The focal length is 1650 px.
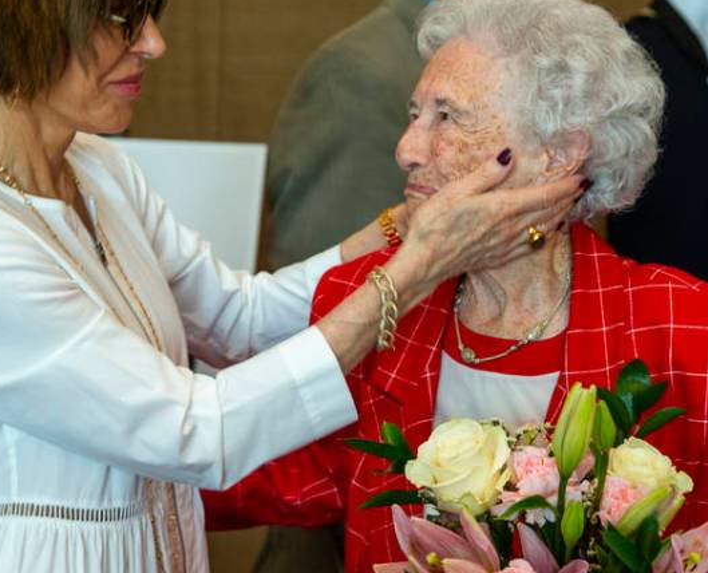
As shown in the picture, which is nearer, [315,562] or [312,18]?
[315,562]

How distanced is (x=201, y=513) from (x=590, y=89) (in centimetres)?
75

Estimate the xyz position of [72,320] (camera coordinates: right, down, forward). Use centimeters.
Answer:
(-31, 4, 185)

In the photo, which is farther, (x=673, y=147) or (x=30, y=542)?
(x=673, y=147)

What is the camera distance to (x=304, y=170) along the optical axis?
2.99 meters

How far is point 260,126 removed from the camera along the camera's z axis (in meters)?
4.62

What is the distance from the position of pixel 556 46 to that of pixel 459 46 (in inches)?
5.0

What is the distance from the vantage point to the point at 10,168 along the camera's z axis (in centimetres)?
201

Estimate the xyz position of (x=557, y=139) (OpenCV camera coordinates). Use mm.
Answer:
(258, -186, 2086)

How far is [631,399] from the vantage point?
1708 millimetres

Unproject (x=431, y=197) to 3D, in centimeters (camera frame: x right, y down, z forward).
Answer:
(10, -11, 204)

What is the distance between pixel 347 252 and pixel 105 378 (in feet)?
2.13

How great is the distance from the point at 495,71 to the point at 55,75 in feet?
1.78

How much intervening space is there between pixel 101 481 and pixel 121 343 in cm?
20

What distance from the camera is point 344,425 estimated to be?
1971 millimetres

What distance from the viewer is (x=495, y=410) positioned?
205cm

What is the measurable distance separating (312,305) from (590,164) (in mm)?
444

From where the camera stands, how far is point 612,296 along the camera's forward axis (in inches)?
80.7

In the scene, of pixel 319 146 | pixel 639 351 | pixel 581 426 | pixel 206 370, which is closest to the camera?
pixel 581 426

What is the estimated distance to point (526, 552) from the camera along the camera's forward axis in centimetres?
162

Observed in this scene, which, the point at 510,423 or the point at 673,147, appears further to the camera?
the point at 673,147

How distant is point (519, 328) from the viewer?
2099 millimetres

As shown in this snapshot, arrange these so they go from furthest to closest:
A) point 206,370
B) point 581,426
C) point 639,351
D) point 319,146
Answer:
point 206,370
point 319,146
point 639,351
point 581,426
